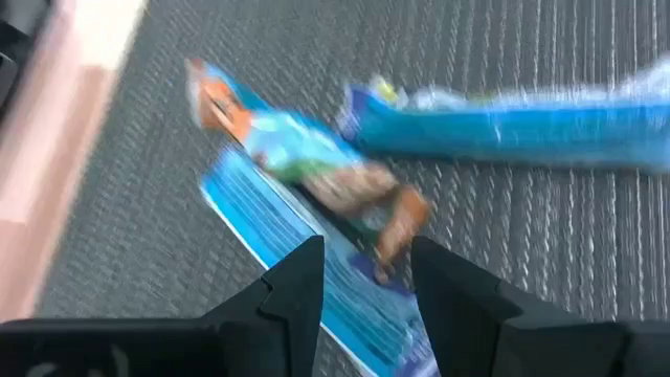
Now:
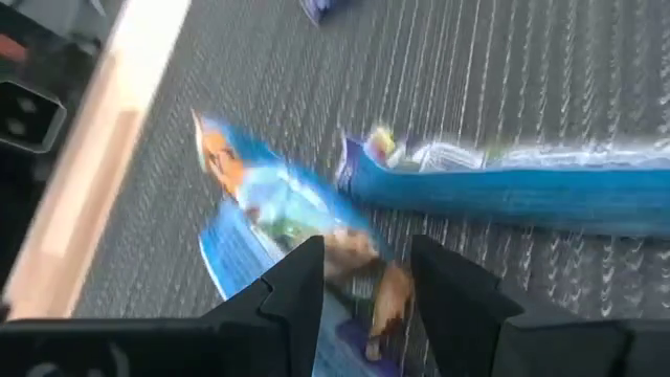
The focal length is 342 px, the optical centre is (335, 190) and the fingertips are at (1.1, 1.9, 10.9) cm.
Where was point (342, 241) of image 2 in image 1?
[360, 176]
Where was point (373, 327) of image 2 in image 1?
[379, 256]
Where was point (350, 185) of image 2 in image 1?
[356, 131]
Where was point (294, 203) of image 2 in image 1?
[306, 147]
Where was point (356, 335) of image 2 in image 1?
[366, 267]
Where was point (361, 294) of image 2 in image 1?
[372, 225]
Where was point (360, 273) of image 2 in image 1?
[372, 205]
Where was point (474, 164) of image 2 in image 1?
[473, 105]
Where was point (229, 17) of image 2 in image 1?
out of view
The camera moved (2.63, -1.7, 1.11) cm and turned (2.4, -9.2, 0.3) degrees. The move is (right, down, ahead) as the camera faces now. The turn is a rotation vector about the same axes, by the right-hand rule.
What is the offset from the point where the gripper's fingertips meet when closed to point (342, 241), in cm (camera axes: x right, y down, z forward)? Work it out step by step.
In image 1: (360, 176)
Lens distortion: small
Without the rotation = (360, 176) rotated by (-2.4, 9.2, -0.3) degrees = (416, 190)
Disparity in x = 416 - 342 = 74 px
Pixels from centre = 416 - 335 = 81 px
Depth = (focal length × move right - pixels from centre × move ahead) / disparity = (342 × 2.63 - 81 × 1.11) / 74 = (899.46 - 89.91) / 74 = 809.55 / 74 = 10.9 cm
Right of the camera = (x - centre x) × depth / focal length = (342 - 335) × 10.9 / 342 = 0.2 cm
Down from the camera = (y - centre y) × depth / focal length = (241 - 190) × 10.9 / 342 = 1.6 cm
Offset = (right, down, depth) - fingertips = (0.2, 1.6, 10.9) - (1.1, 1.9, 10.9) = (-0.9, -0.3, 0.0) cm
Between the fingers? yes
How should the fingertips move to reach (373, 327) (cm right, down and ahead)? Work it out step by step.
In image 1: (379, 256)
Lens distortion: small
Without the rotation = (379, 256) rotated by (-2.4, 9.2, -0.3) degrees = (438, 273)
Disparity in x = 438 - 373 = 65 px
Pixels from centre = 438 - 335 = 103 px
Depth = (focal length × move right - pixels from centre × move ahead) / disparity = (342 × 2.63 - 103 × 1.11) / 65 = (899.46 - 114.33) / 65 = 785.13 / 65 = 12.1 cm
Right of the camera = (x - centre x) × depth / focal length = (373 - 335) × 12.1 / 342 = 1.3 cm
Down from the camera = (y - centre y) × depth / focal length = (327 - 190) × 12.1 / 342 = 4.8 cm
Offset = (right, down, depth) - fingertips = (1.3, 4.8, 12.1) - (1.1, 1.9, 10.9) = (0.2, 2.9, 1.2) cm
Between the fingers? no
